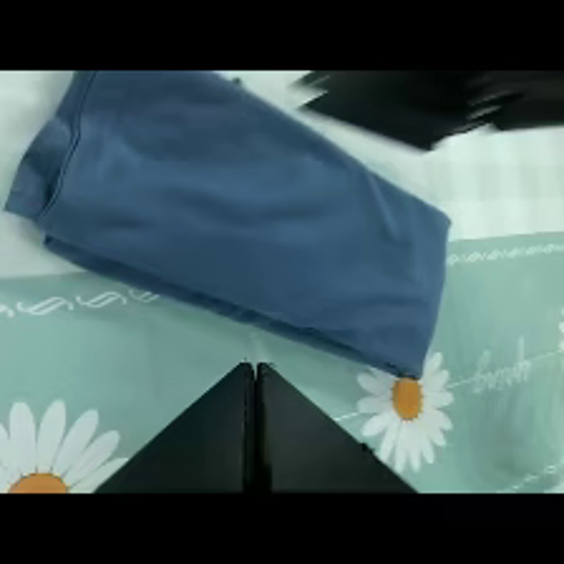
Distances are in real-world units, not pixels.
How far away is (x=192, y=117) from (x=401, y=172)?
224mm

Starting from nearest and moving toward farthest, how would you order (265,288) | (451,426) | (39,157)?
(39,157) < (265,288) < (451,426)

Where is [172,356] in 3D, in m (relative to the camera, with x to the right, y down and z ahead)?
(-0.060, 0.043, 0.402)

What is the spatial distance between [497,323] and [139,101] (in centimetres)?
40.8

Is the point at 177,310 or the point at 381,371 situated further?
the point at 381,371

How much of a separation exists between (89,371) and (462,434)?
350 mm

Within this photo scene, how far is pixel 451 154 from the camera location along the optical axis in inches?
23.78

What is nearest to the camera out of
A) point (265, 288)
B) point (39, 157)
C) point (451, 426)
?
point (39, 157)

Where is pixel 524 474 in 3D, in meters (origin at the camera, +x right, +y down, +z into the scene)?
(0.259, 0.181, 0.598)

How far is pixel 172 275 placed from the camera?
0.401 metres

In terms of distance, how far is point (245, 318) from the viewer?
43.7 centimetres

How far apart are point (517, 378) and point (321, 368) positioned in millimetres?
256

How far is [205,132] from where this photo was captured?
1.399 feet

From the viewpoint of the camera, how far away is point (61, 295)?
0.368 metres

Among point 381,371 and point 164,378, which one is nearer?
point 164,378

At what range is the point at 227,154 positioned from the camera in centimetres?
43.8

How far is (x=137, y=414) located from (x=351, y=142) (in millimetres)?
297

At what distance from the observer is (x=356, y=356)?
48.6 cm

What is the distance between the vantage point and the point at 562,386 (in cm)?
65.6

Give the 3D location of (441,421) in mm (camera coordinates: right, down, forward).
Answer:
(160, 116, 539)

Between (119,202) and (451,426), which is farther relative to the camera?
(451,426)

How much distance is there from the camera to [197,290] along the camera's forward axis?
0.410 meters

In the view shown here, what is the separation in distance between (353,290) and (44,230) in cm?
23.8
